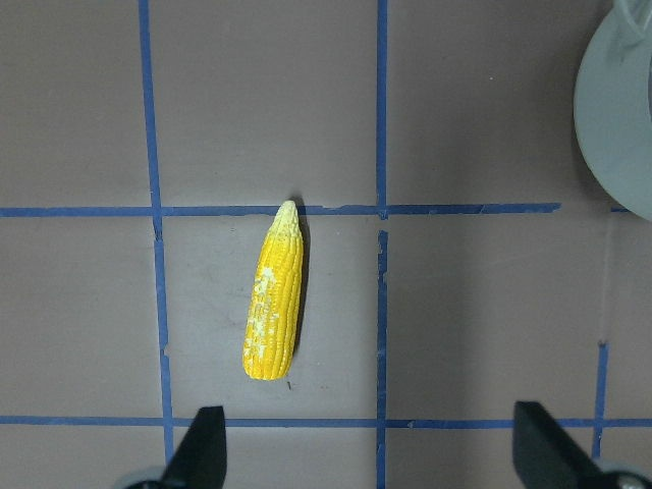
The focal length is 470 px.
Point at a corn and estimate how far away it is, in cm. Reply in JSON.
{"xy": [268, 346], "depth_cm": 47.1}
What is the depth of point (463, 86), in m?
0.47
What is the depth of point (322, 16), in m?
0.47
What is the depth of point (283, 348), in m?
0.48
